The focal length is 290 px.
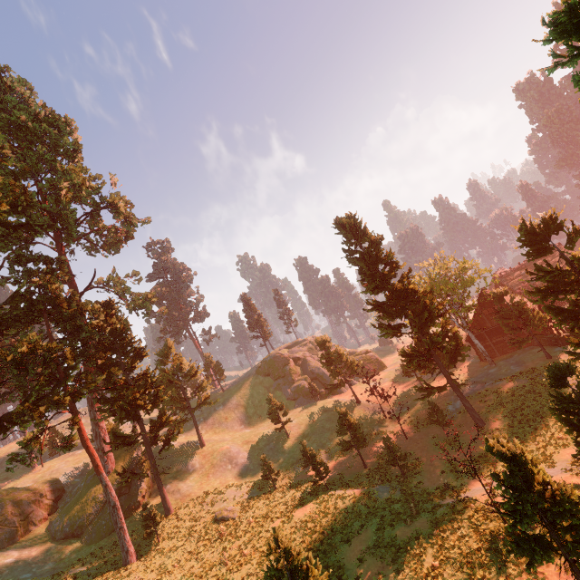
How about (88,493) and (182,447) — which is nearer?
(88,493)

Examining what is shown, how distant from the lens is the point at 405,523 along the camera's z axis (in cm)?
1895

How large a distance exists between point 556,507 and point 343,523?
50.4 feet

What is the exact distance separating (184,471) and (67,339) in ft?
72.0

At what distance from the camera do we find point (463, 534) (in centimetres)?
1611

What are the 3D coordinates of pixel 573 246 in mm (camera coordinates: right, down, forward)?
(18463, -2806, 18906)

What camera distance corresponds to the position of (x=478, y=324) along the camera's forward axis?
39312 millimetres

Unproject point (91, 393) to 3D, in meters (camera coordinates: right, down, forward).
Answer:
(-20.56, 10.77, 30.11)

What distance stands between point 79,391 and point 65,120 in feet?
119

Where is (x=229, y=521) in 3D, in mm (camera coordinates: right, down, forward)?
(-5351, 20560, 25750)

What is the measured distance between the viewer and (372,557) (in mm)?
17250

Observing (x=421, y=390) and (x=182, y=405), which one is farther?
(x=182, y=405)

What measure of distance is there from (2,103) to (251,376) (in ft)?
180

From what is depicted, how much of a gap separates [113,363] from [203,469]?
17691mm

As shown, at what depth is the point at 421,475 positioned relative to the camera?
2483 cm

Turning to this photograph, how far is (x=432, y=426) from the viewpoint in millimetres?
31422

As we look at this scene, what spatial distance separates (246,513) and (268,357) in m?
31.5

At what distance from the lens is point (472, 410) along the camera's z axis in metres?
27.5

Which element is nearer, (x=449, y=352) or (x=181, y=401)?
(x=449, y=352)

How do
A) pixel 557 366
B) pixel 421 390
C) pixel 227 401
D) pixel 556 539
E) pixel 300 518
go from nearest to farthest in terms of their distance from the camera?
pixel 556 539, pixel 557 366, pixel 300 518, pixel 421 390, pixel 227 401

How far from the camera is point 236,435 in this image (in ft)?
147

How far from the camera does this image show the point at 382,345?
77.8m

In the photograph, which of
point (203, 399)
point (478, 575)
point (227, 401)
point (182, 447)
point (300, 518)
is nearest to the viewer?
point (478, 575)
